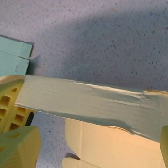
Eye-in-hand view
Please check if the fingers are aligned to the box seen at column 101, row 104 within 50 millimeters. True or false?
True.
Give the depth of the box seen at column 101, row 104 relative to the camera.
162 millimeters.
